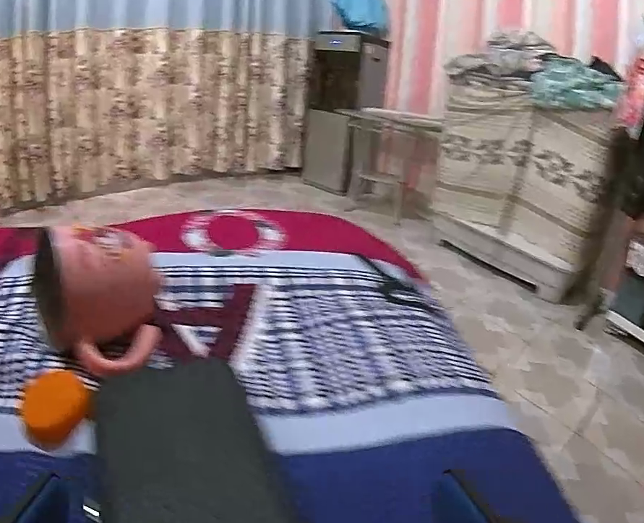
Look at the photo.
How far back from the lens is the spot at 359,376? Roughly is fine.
25 cm
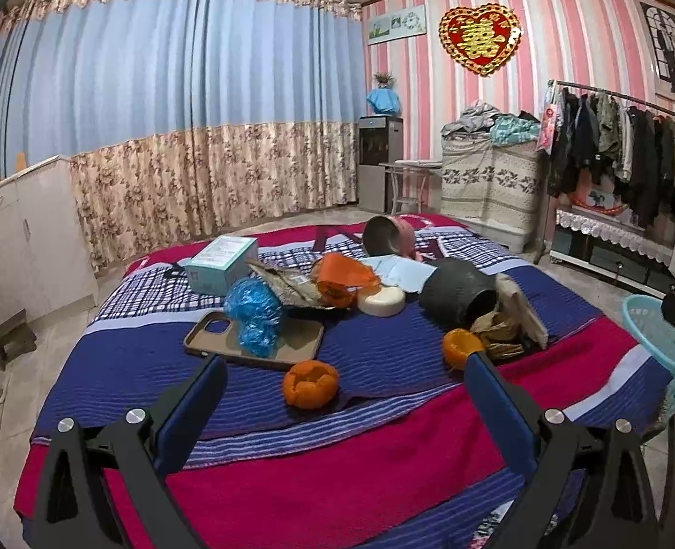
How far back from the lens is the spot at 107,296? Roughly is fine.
139 cm
